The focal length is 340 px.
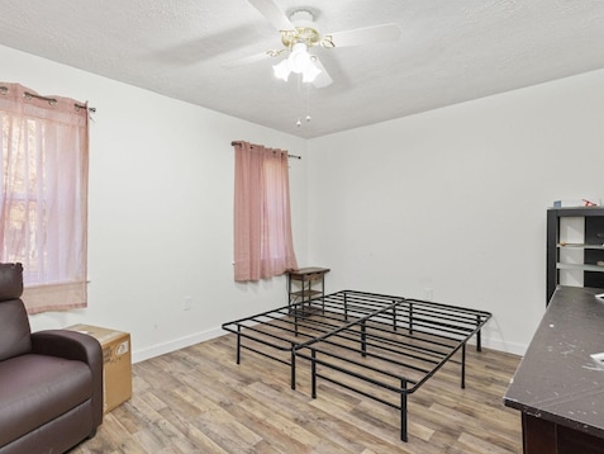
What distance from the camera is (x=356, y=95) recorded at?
10.4ft

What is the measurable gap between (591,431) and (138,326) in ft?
9.71

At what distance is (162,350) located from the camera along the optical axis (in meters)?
3.04

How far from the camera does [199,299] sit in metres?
3.37

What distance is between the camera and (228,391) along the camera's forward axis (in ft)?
7.98

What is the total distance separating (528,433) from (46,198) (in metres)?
2.80

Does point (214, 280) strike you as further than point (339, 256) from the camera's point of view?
No

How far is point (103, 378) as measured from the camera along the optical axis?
1980 mm

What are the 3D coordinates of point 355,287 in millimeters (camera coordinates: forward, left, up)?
(4330, -634, -737)

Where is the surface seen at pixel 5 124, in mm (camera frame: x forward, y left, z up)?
(2041, 1947, 669)

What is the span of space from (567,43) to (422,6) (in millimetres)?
1195

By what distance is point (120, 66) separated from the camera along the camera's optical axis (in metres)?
2.43

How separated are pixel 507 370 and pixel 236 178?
9.80ft

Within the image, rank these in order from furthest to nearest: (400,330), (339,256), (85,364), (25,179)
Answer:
(339,256), (400,330), (25,179), (85,364)

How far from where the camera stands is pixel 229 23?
1918mm

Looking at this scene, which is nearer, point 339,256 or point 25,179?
point 25,179

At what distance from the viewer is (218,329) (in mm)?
3550

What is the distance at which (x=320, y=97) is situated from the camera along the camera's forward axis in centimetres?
319

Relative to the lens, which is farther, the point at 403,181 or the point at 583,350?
the point at 403,181

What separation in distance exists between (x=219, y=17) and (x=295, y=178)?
2.80 metres

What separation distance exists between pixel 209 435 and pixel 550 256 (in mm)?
2743

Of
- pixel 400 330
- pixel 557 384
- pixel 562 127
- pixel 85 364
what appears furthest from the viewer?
pixel 400 330

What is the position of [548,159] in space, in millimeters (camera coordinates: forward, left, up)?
(3095, -2078, 584)
